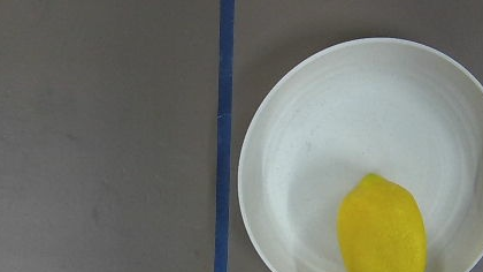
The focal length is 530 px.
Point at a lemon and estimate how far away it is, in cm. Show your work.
Location: (382, 236)
Edge pixels: (340, 250), (423, 229)
Size in pixels = sqrt((423 - 340)^2 + (250 - 229)^2) = 86 px
Real size: about 6.0 cm
Distance = focal length * real size / size in pixels = 530 * 6.0 / 86 = 37.0 cm
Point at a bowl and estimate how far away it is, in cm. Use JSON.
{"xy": [389, 108], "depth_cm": 39.5}
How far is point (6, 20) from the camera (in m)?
0.37
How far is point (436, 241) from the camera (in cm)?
41.3
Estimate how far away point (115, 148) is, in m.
0.39
